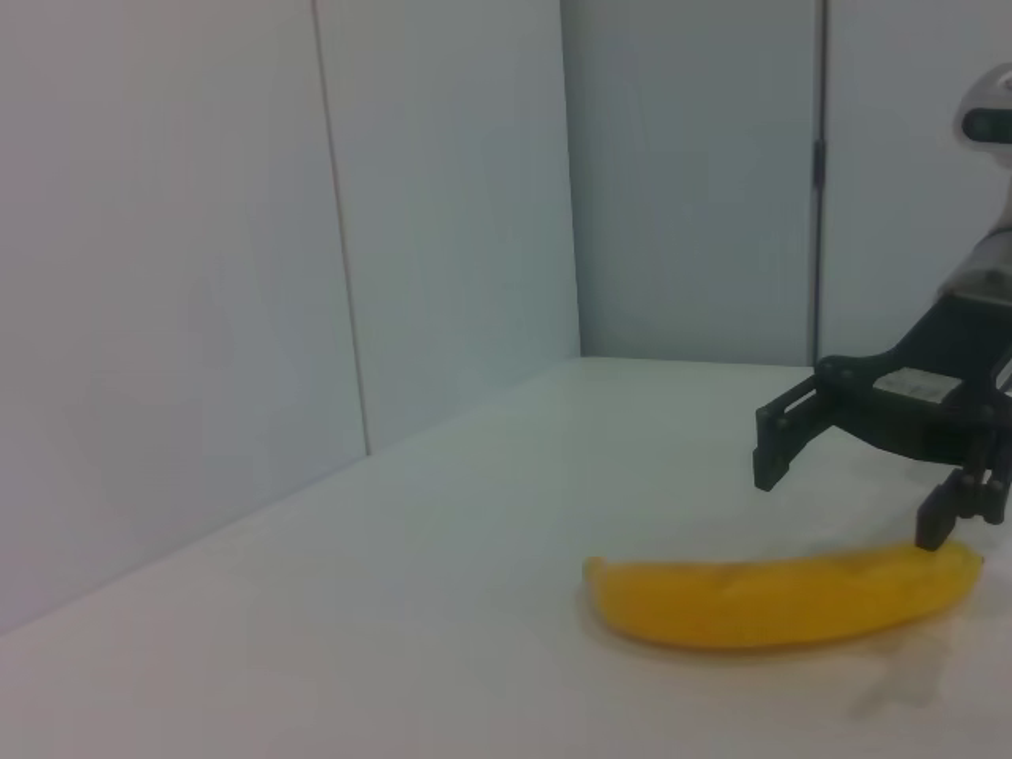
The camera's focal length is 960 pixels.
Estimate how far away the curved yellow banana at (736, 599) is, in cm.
43.9
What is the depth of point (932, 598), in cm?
43.7
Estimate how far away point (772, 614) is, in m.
0.42
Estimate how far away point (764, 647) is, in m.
0.43
